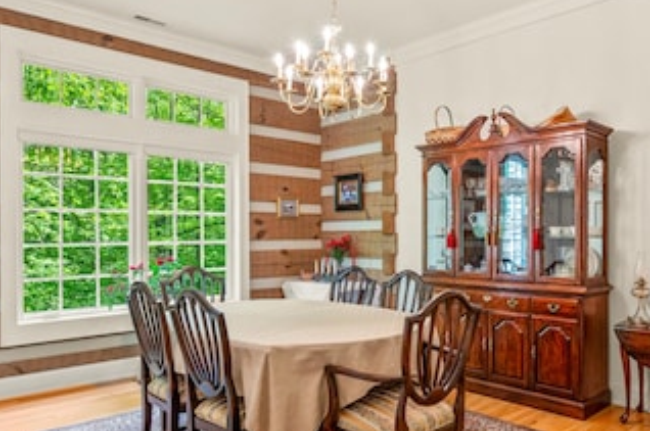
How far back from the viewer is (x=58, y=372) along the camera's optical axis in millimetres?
5003

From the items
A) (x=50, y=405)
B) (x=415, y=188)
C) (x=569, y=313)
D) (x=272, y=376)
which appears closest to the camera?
(x=272, y=376)

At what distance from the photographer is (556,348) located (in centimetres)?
361

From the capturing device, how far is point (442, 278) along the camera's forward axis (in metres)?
4.51

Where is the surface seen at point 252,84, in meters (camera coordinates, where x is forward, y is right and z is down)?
(6.13, -0.64, -1.28)

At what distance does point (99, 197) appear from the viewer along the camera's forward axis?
210 inches

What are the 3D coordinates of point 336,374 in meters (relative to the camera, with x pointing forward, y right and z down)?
(2.42, 0.06, 0.66)

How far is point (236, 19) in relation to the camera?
5157mm

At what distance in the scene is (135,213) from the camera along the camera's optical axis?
215 inches

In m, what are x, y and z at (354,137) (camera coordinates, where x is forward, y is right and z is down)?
(6.12, 0.35, -0.79)

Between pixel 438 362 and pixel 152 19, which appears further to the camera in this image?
pixel 152 19

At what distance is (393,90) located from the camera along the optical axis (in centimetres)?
568

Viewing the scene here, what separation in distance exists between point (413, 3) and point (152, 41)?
2.38m

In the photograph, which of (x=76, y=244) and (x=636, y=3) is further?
(x=76, y=244)

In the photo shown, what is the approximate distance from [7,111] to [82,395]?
7.05ft

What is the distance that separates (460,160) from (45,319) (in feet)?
11.1

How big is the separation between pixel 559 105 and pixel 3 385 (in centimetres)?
455

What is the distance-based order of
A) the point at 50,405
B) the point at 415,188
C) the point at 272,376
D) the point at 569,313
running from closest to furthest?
the point at 272,376 → the point at 569,313 → the point at 50,405 → the point at 415,188

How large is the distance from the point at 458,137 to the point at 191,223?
105 inches

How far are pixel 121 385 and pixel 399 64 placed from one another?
12.0 feet

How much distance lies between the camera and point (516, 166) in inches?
159

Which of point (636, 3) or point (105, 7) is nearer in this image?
point (636, 3)

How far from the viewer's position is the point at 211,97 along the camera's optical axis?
594 centimetres
